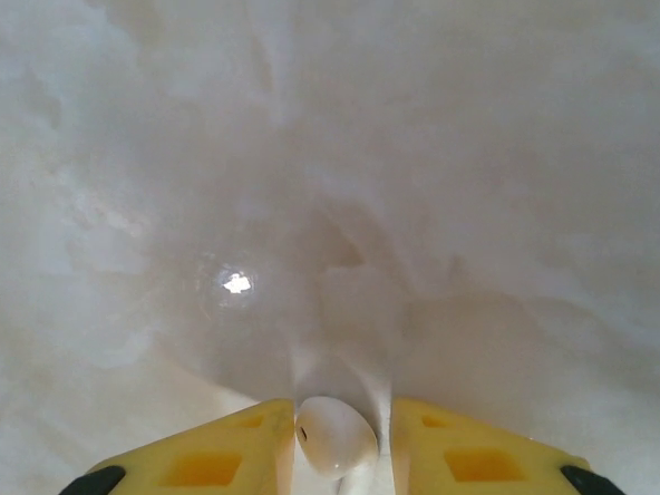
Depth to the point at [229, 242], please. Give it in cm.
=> roughly 9.0 centimeters
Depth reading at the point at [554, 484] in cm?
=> roughly 5.8 centimeters
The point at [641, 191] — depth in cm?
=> roughly 6.9 centimeters
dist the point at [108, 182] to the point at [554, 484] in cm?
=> roughly 9.7 centimeters
